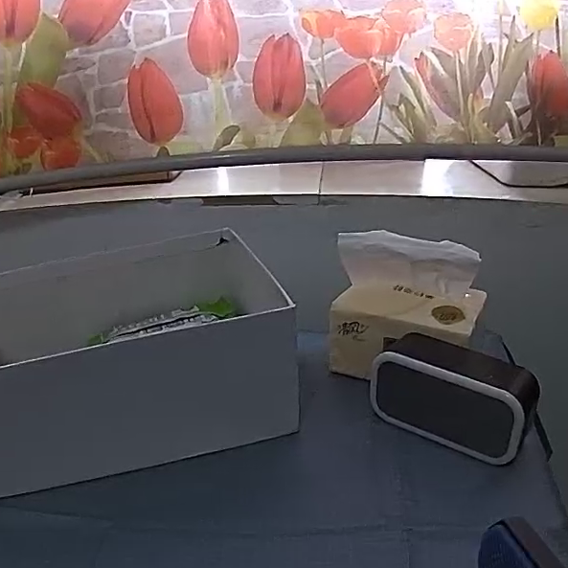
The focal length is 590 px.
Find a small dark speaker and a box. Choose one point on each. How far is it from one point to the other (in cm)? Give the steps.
Small dark speaker: at (466, 400), depth: about 43.1 cm
Box: at (35, 409), depth: about 42.4 cm
Difference in the image plane: about 32.9 cm
Depth difference = 43.1 - 42.4 = 0.7 cm
Straight-line distance = sqrt(difference in the image plane^2 + depth difference^2) = sqrt(32.9^2 + 0.7^2) = 32.9 cm
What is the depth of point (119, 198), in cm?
72.9
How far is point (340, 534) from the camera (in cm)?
39.7
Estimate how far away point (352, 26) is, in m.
0.558
